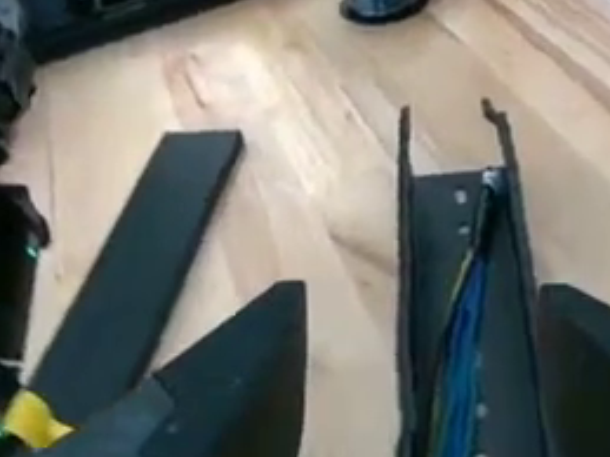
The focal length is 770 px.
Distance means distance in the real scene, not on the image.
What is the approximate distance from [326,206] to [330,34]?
0.18 m

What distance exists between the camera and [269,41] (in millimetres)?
547

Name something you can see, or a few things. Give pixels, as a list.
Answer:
- cables (465, 305)

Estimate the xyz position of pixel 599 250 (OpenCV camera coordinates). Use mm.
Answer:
(136, 10, 344)

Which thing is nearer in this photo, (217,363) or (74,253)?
(217,363)

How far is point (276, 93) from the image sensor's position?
0.50m

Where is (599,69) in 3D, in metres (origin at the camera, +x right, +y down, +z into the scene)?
(0.177, -0.095, 0.441)

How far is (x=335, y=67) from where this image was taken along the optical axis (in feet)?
1.66

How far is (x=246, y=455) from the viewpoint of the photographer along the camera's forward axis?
2.78 inches

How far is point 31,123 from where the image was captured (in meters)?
0.53

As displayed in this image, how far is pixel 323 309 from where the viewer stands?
35.6 centimetres

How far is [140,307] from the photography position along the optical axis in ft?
1.25

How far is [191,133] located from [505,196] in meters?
0.20

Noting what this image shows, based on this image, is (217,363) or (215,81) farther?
(215,81)

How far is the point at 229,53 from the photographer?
547 millimetres

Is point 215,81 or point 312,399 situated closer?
point 312,399

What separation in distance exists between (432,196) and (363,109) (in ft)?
0.31

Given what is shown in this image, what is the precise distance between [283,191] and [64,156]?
16.1 cm
